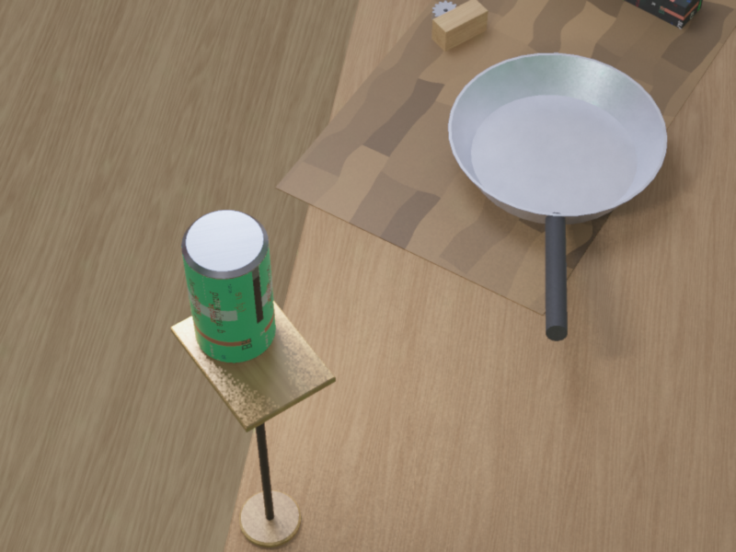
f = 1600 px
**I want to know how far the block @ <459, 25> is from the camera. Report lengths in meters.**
1.87

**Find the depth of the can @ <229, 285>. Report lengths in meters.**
1.20

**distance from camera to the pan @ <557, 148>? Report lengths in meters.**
1.79

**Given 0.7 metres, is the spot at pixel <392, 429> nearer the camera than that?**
No

